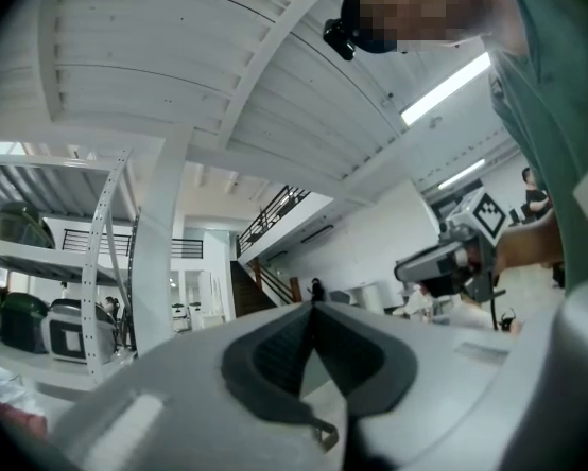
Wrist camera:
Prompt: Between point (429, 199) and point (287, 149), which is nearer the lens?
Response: point (287, 149)

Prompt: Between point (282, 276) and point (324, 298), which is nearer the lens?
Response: point (324, 298)

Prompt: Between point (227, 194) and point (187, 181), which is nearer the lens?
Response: point (187, 181)

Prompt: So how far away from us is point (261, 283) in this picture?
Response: about 5.22 metres

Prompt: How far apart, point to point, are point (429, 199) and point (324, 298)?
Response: about 4.65 metres

